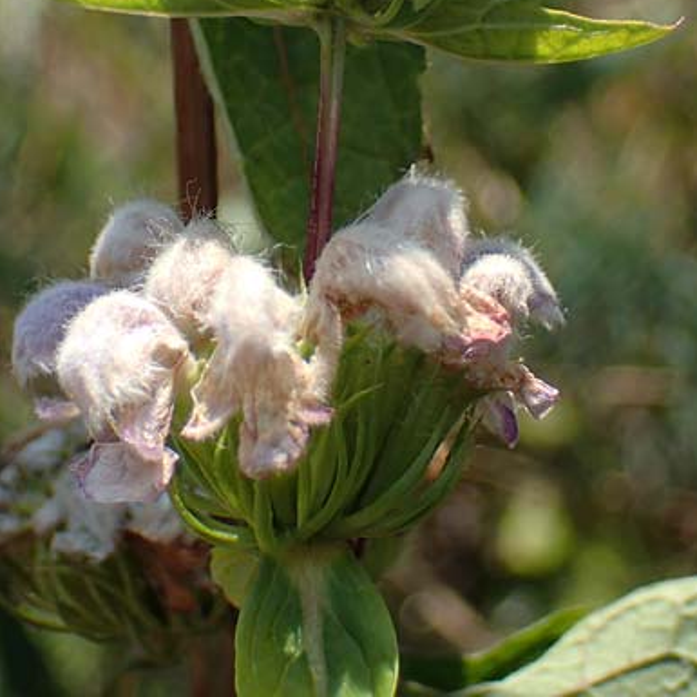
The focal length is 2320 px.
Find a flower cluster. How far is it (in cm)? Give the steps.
Pixel: (268, 339)
Edge pixels: (19, 377), (545, 285)
Apparent size = √((545 − 19)² + (377 − 285)²) = 534 px
Real size ≈ 4.5 cm
Depth = focal length × real size ÷ apparent size = 2320 × 4.5 ÷ 534 = 19.6 cm
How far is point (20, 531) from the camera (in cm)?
23.8
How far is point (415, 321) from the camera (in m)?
0.191
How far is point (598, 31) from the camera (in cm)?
19.7
